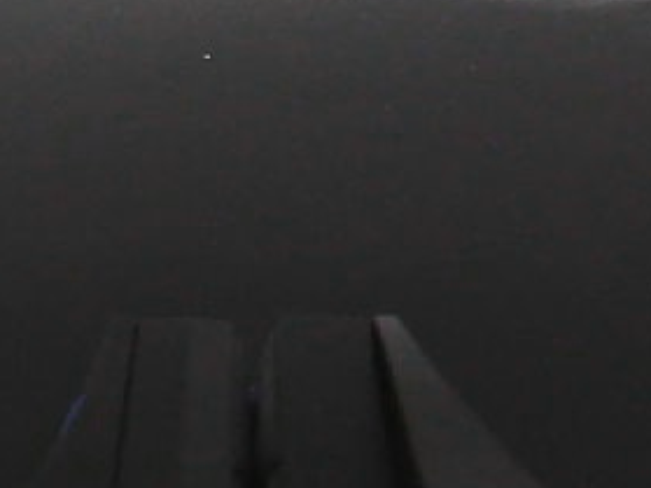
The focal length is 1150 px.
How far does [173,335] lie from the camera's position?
0.110 m

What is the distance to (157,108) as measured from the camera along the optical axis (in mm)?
627

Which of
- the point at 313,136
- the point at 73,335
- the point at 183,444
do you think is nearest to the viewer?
the point at 183,444

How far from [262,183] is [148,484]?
1.566 ft

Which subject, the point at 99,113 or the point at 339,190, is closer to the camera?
the point at 339,190

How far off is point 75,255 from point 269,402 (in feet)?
1.380

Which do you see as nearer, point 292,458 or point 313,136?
point 292,458

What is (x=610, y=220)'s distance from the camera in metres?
0.549

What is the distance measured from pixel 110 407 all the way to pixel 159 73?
58.1 cm

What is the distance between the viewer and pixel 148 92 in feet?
2.117

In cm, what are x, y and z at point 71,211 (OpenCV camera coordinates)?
(-11.9, -1.5, 53.9)

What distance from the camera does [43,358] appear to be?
0.452m

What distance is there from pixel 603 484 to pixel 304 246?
0.171 meters

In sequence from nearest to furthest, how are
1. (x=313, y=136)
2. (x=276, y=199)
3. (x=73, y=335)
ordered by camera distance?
1. (x=73, y=335)
2. (x=276, y=199)
3. (x=313, y=136)

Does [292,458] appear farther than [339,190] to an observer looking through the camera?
No

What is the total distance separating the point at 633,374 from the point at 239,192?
0.200 meters

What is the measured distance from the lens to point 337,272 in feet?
1.661

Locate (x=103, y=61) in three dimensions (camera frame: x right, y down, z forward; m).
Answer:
(-0.132, -0.108, 0.676)

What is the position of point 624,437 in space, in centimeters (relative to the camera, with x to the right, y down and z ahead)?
(10.4, 6.7, 42.8)

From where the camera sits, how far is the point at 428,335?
473 mm

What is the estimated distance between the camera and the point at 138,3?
2.460 feet

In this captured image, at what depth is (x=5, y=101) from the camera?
2.071 feet

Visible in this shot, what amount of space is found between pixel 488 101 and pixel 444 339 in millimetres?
215
